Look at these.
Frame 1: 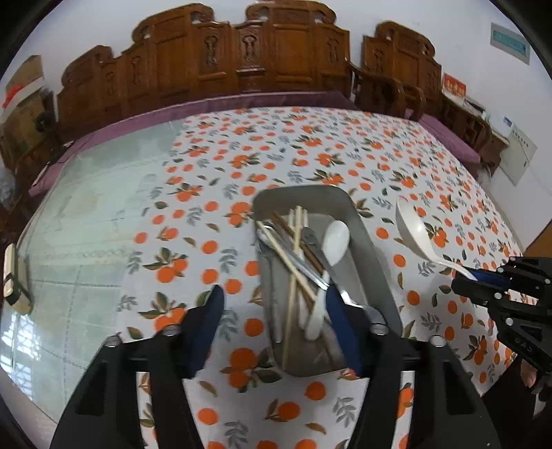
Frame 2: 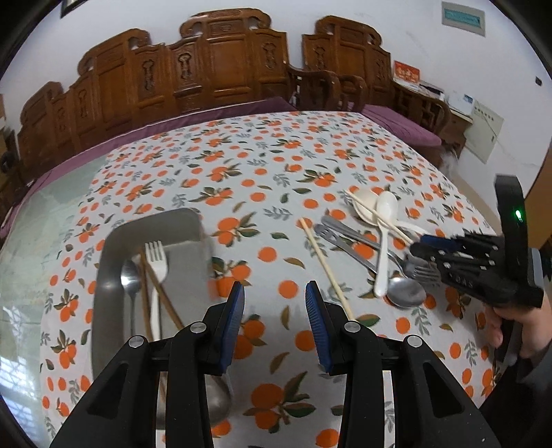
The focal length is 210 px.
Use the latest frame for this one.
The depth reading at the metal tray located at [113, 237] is 19.3 cm.
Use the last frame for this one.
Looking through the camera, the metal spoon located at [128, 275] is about 20.4 cm away.
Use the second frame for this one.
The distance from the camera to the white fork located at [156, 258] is 21.7 cm.
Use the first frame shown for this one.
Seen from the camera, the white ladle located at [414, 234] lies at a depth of 15.8 cm.
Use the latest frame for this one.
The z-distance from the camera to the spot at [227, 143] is 43.1 cm.
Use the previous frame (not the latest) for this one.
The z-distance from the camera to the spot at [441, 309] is 21.0 cm.
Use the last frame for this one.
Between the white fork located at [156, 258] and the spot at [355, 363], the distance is 22.9 cm.
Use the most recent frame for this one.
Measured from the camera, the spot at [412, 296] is 18.4 cm away.
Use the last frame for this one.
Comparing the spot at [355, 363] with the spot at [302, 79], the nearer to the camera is the spot at [355, 363].
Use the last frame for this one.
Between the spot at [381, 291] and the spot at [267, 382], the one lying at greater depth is the spot at [381, 291].
